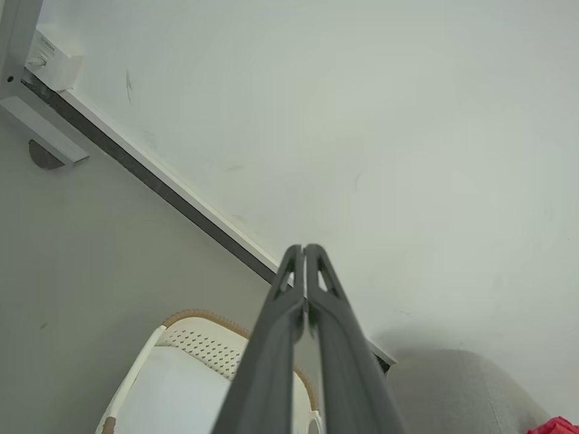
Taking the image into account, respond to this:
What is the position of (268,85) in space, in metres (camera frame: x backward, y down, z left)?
(-0.561, -0.247, 0.040)

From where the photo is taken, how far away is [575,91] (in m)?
0.463

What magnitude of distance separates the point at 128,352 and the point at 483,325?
2.679ft

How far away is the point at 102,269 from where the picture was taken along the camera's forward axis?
1.746 ft

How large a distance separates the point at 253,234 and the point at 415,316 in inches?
18.94

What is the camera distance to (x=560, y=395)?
78.8cm

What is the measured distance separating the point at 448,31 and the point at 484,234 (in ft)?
1.325

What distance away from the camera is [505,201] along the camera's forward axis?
57.1 cm

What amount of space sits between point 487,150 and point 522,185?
0.106 metres

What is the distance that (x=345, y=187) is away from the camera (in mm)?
629

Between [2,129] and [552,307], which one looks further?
[552,307]

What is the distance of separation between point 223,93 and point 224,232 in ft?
1.069

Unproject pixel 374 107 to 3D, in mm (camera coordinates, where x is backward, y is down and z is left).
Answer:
(-542, -201, -156)

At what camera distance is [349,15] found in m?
0.484

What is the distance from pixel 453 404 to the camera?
1.778ft

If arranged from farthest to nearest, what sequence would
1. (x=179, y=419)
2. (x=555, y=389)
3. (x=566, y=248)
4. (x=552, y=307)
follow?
(x=555, y=389), (x=552, y=307), (x=566, y=248), (x=179, y=419)

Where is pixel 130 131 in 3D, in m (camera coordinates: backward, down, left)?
(-0.666, -0.192, 0.355)

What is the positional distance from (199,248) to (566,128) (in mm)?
776

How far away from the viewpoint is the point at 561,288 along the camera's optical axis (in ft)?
2.081

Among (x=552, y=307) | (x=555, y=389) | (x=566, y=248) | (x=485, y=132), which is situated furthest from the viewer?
(x=555, y=389)

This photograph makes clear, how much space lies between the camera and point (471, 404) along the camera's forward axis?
0.526 meters

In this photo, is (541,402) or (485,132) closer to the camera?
(485,132)

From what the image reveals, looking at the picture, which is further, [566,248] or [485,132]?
[566,248]
